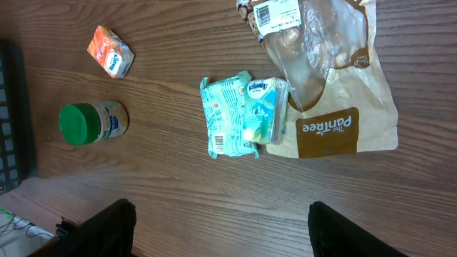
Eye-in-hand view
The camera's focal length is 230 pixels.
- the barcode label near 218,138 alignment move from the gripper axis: Left 13 millimeters, then down 81 millimeters
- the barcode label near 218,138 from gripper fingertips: 240 millimeters
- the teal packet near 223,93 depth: 304 millimeters
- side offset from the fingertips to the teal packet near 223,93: Left 6 millimeters
